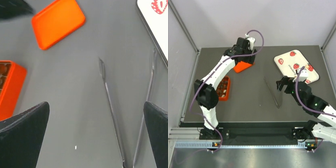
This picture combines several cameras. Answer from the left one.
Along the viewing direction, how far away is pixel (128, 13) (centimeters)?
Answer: 45.4 centimetres
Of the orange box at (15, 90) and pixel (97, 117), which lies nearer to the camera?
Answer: pixel (97, 117)
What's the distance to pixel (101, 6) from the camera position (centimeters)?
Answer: 51.2 centimetres
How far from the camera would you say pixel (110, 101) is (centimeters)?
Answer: 38.2 centimetres
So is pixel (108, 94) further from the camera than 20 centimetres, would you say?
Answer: yep
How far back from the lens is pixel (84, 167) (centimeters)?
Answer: 35.7 centimetres
